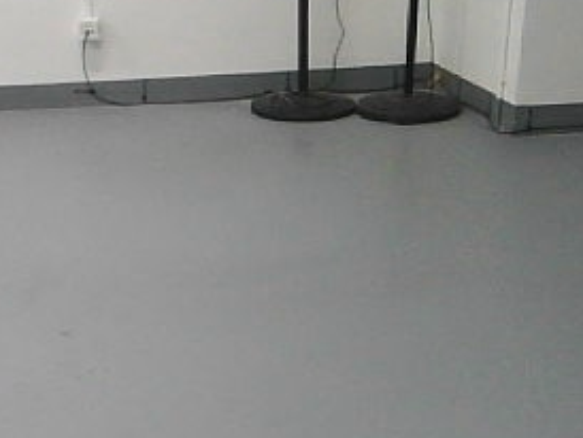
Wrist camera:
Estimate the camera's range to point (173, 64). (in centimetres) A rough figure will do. 410 cm, roughly.
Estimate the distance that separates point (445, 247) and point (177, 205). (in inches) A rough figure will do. About 31 in apart.
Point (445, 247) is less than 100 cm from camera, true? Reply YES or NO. NO
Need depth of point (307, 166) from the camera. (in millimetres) 3344 mm from the camera.
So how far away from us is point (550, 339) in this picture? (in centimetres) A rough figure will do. I'd say 221 cm.
